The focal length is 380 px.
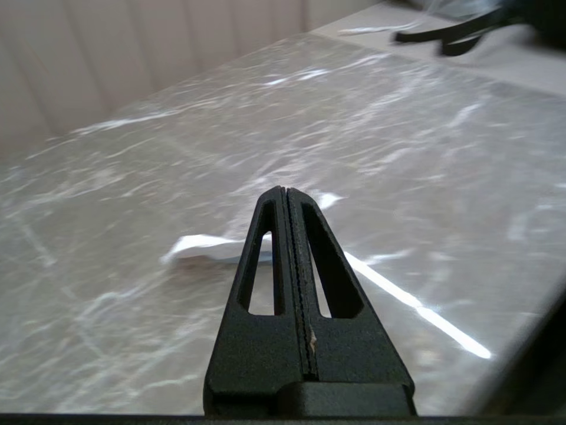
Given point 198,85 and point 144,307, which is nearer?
point 144,307

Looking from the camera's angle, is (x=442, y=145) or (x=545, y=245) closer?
(x=545, y=245)

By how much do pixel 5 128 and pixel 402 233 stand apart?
0.458 metres

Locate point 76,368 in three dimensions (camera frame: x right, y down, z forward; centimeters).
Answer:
(-13.4, 10.1, 23.5)

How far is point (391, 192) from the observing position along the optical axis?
0.343 m

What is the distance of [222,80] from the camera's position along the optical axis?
1.822ft

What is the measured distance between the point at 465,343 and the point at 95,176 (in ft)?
1.209

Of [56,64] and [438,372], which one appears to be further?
[56,64]

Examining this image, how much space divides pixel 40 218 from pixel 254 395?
37.0 centimetres

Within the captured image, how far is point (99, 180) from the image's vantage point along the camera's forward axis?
1.276ft

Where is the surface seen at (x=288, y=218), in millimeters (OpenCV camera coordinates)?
(1, 2, 101)

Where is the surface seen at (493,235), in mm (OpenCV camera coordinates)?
(157, 18, 298)

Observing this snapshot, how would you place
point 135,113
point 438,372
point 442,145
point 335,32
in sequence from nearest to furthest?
point 438,372 < point 442,145 < point 135,113 < point 335,32

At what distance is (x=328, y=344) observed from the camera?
0.070 m

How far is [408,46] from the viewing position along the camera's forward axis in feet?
1.931

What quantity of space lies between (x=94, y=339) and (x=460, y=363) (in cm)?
23.2

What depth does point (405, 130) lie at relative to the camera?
417mm

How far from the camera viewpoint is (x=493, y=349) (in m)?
0.232

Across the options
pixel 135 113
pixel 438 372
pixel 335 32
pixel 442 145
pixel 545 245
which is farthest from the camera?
pixel 335 32

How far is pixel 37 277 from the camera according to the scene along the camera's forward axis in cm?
29.4

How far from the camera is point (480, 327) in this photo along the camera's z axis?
0.243 metres

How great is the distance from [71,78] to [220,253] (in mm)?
332

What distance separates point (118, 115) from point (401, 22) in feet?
1.639
